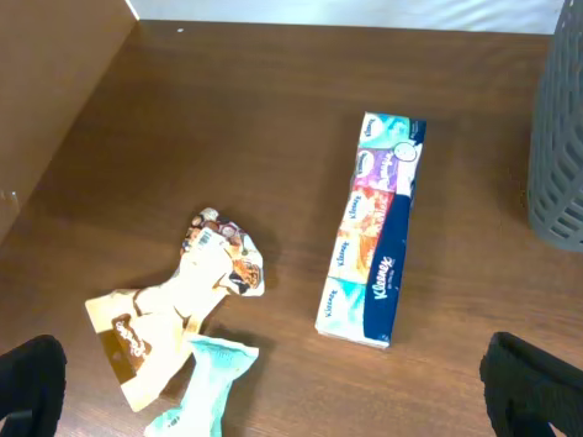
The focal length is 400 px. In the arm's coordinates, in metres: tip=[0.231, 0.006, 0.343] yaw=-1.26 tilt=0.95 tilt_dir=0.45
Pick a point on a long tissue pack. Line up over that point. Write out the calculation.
Long tissue pack: at (355, 319)
Going straight down, the gripper lands at: (354, 407)
Gap right in the picture ~ 0.008 m
Gap up in the picture ~ 0.077 m
Picture right, in the arm's axes = (cos(yaw), sin(yaw)) = (cos(-1.26), sin(-1.26)) = (0.306, -0.952)
Picture up, in the arm's axes = (-sin(yaw), cos(yaw)) = (0.952, 0.306)
Move = gap right * picture right + gap up * picture up = 0.008 * (0.306, -0.952) + 0.077 * (0.952, 0.306) = (0.076, 0.016) m
Target = tip + move = (0.231, 0.006) + (0.076, 0.016) = (0.307, 0.022) m
Distance to move = sqrt(0.076**2 + 0.016**2) = 0.078 m
Lined up before the move (within 0.02 m)? 0.078 >= 0.02, so no
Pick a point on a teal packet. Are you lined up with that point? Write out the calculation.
Teal packet: at (227, 357)
Going straight down, the gripper lands at: (354, 407)
Gap right in the picture ~ -0.131 m
Gap up in the picture ~ 0.049 m
Picture right, in the arm's axes = (cos(yaw), sin(yaw)) = (cos(-1.26), sin(-1.26)) = (0.306, -0.952)
Picture up, in the arm's axes = (-sin(yaw), cos(yaw)) = (0.952, 0.306)
Move = gap right * picture right + gap up * picture up = -0.131 * (0.306, -0.952) + 0.049 * (0.952, 0.306) = (0.007, 0.140) m
Target = tip + move = (0.231, 0.006) + (0.007, 0.140) = (0.238, 0.146) m
Distance to move = sqrt(0.007**2 + 0.140**2) = 0.140 m
Lined up (within 0.02 m)? 0.140 >= 0.02, so no
